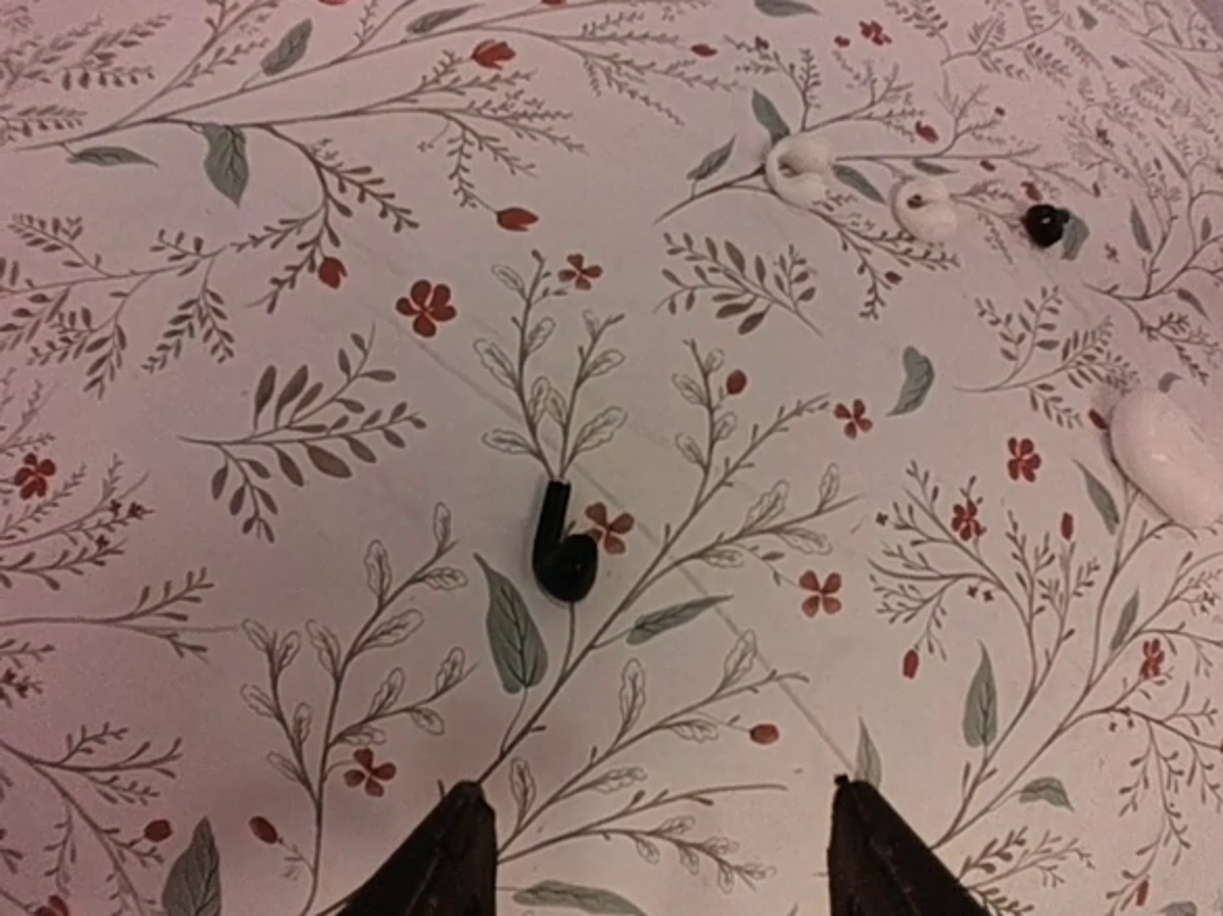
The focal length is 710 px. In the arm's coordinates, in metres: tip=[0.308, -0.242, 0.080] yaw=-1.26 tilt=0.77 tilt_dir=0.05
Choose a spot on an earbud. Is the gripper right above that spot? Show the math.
Earbud: pixel (564, 558)
Where the gripper would land: (586, 753)
Gap right in the image ≈ -0.008 m
Gap up in the image ≈ 0.048 m
Image right, in the arm's axes = (cos(yaw), sin(yaw)) = (cos(-1.26), sin(-1.26)) = (0.306, -0.952)
Image up, in the arm's axes = (-sin(yaw), cos(yaw)) = (0.952, 0.306)
Move = gap right × image right + gap up × image up = -0.008 × (0.306, -0.952) + 0.048 × (0.952, 0.306) = (0.043, 0.022) m
New position = tip + move = (0.308, -0.242) + (0.043, 0.022) = (0.351, -0.220) m
Length of the move = √(0.043² + 0.022²) = 0.048 m
Lined up (within 0.02 m)? 0.048 ≥ 0.02, so no
